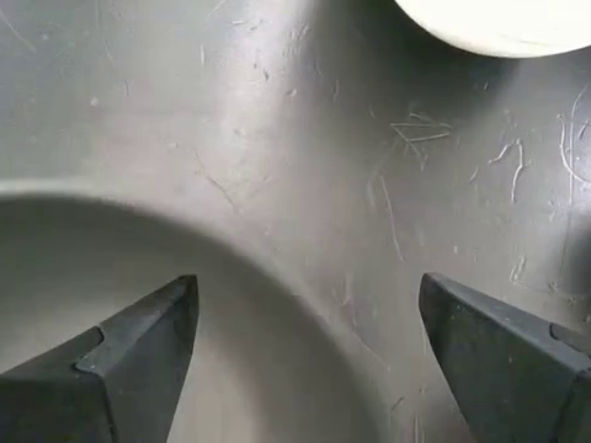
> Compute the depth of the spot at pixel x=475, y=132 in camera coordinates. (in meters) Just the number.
0.205
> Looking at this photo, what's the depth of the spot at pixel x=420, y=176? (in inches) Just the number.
7.7
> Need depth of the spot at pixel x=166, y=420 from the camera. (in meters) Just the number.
0.083
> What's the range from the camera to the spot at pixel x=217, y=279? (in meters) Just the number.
0.170
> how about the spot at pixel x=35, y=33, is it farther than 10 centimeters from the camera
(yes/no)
Yes.
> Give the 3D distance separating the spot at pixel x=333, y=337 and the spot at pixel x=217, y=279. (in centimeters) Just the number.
5.6
